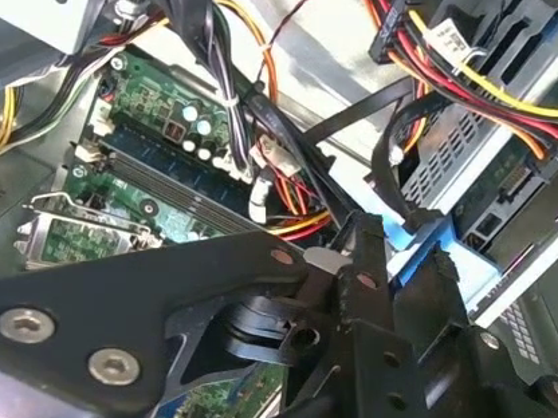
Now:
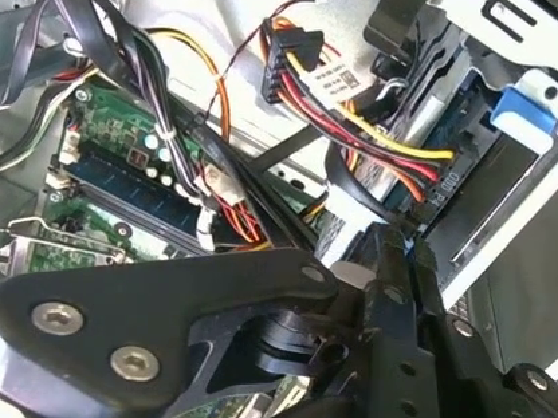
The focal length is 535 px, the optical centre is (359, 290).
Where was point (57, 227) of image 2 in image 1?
[80, 203]
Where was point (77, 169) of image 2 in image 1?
[113, 140]
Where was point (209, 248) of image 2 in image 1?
[260, 221]
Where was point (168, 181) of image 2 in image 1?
[205, 155]
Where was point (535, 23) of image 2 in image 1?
out of view
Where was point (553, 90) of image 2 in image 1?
out of view
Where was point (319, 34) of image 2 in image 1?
out of view
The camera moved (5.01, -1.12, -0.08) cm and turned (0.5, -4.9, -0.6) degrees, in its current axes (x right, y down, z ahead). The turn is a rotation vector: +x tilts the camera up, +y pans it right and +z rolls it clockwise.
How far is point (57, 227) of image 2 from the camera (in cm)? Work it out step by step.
Match in image 1: (80, 203)
Lens distortion: small
Without the rotation = (80, 203) rotated by (-0.5, 4.9, 0.6) degrees = (137, 209)
Shift in x = 137 − 57 = 80 px
Pixels from centre = 137 − 359 = -222 px
Depth = (focal length × move right − pixels from centre × move ahead) ÷ shift = (535 × 5.01 − (-222) × (-0.08)) ÷ 80 = (2680.35 − 17.76) ÷ 80 = 2662.59 ÷ 80 = 33.3 cm
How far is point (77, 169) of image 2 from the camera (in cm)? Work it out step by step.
Match in image 1: (113, 140)
Lens distortion: small
Without the rotation = (113, 140) rotated by (-0.5, 4.9, 0.6) degrees = (168, 148)
Shift in x = 168 − 77 = 91 px
Pixels from centre = 168 − 359 = -191 px
Depth = (focal length × move right − pixels from centre × move ahead) ÷ shift = (535 × 5.01 − (-191) × (-0.08)) ÷ 91 = (2680.35 − 15.28) ÷ 91 = 2665.07 ÷ 91 = 29.3 cm
